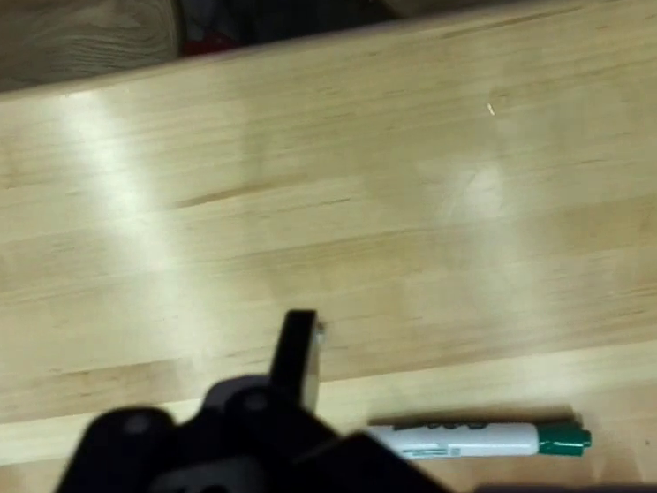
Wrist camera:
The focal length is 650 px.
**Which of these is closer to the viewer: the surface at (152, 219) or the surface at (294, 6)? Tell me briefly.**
Pretty sure it's the surface at (152, 219).

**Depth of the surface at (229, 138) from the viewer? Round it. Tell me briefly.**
I'd estimate 32 cm.

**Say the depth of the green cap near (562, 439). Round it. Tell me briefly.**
It's about 33 cm away.

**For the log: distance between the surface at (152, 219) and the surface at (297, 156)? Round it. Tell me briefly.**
Around 8 cm.

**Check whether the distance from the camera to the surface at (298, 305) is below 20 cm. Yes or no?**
No

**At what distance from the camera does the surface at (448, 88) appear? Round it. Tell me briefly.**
Its depth is about 30 cm.

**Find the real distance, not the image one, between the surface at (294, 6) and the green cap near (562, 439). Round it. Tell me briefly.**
I'd say 98 cm.

